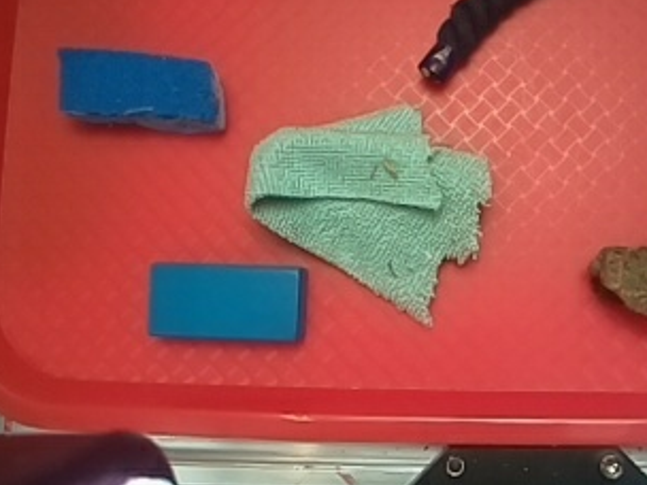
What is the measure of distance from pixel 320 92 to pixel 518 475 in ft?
0.572

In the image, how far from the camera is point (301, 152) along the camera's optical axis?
0.274 meters

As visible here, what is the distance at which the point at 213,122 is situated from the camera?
29.7cm

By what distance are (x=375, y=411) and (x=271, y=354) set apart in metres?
0.050

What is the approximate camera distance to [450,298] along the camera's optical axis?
28.4 cm

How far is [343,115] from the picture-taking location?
298mm

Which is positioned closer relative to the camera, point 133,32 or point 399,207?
point 399,207

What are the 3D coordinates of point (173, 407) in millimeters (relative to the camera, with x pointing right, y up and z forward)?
(-61, -67, 296)

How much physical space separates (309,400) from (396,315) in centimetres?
4.9

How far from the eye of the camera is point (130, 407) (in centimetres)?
29.7

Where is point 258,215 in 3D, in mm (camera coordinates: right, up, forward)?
(-26, 10, 283)

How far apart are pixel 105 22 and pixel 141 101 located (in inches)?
2.02

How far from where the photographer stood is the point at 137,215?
312mm

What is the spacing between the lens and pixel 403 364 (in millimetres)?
287

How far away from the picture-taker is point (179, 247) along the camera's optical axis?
12.11 inches

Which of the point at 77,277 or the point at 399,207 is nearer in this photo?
the point at 399,207

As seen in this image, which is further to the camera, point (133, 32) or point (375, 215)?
point (133, 32)

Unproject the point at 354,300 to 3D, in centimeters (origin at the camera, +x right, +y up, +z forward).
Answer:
(1.2, -2.4, 29.2)

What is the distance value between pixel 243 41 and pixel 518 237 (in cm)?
14.4

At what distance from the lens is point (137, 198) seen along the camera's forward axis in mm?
312

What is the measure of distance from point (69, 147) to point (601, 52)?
23.2 centimetres
